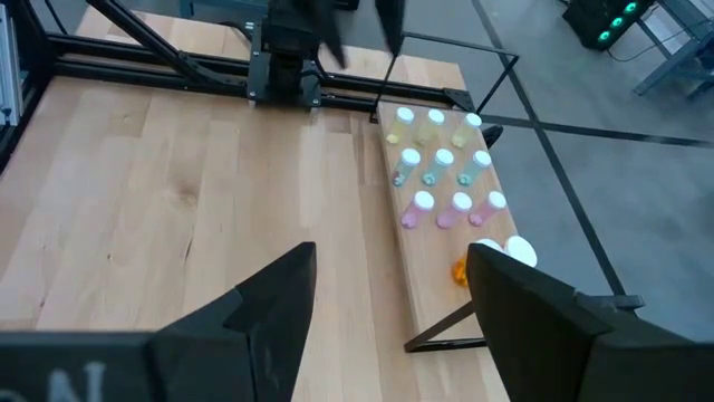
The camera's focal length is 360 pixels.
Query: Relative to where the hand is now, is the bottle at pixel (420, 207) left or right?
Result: Right
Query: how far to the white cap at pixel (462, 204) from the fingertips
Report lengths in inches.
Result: About 15.6 in
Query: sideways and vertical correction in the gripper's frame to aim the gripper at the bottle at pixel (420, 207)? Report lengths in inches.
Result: 2.8 in right, then 4.7 in down
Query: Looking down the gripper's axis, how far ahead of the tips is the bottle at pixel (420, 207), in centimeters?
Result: About 33.9 cm
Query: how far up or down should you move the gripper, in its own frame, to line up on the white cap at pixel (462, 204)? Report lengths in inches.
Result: 4.8 in down
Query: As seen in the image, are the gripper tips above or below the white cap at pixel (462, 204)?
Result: Below
